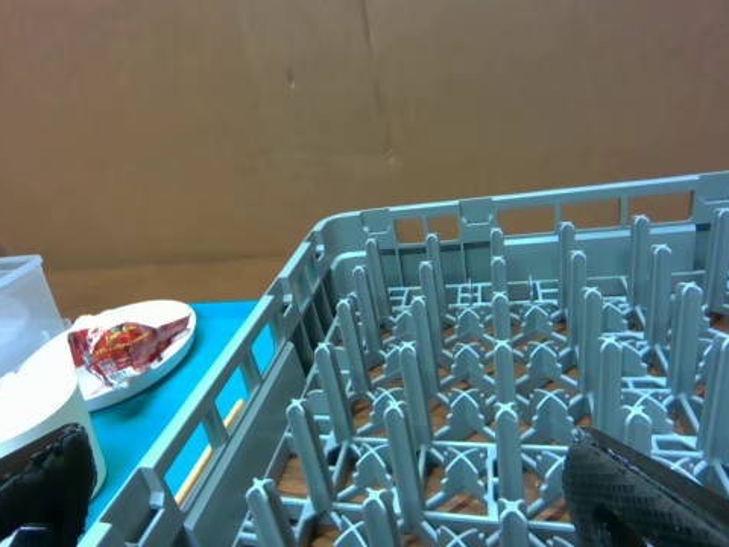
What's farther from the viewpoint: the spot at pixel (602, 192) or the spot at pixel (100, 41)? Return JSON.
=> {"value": "spot at pixel (100, 41)"}
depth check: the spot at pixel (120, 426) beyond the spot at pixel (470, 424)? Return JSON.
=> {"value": true}
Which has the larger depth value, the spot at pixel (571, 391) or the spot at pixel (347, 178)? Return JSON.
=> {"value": "spot at pixel (347, 178)"}
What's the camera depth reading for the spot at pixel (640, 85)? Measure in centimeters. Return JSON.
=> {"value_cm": 50.1}
